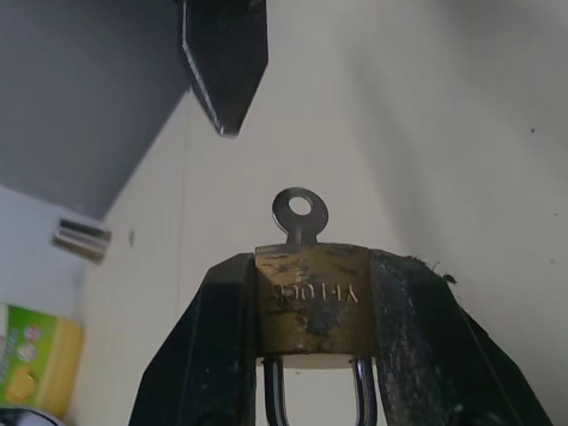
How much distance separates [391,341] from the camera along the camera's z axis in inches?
3.14

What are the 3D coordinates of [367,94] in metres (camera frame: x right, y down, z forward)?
(0.048, -0.069, 0.279)

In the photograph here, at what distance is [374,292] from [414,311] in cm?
1.9

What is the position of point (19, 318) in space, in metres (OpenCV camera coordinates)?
(-0.333, 0.133, 0.579)

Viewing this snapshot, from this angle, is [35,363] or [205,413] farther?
[35,363]

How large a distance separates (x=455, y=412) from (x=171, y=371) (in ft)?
0.122

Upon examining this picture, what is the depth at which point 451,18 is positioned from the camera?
24.0 centimetres

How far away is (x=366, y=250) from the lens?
0.092 meters

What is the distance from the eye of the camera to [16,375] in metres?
0.544

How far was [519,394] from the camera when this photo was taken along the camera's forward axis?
0.061 m

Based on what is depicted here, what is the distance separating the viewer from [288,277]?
90mm

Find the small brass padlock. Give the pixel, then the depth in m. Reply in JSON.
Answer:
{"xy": [310, 301], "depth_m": 0.087}

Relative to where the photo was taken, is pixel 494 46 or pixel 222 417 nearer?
pixel 222 417

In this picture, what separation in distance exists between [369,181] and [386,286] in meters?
0.169

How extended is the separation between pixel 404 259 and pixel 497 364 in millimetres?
25

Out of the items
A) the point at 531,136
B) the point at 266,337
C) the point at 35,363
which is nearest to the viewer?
the point at 266,337

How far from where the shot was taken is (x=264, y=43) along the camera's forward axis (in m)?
0.135

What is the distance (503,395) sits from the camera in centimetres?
6.0
